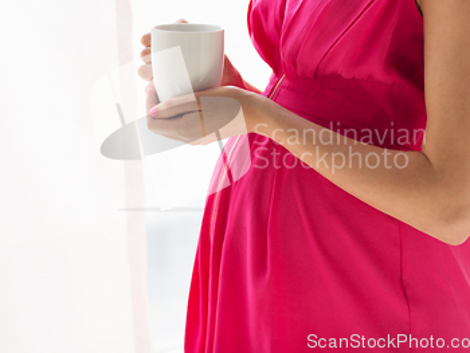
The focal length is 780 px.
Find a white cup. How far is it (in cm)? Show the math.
Location: (185, 58)
Endpoints: (156, 93), (216, 26)
Apparent size = sqrt((216 - 156)**2 + (93 - 26)**2) = 90 px
True size ~ 10.3 cm
Depth = focal length * true size / apparent size = 780 * 10.3 / 90 = 89.3 cm
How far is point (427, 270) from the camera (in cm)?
94.8
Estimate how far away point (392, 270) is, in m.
0.944
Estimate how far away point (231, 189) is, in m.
1.043
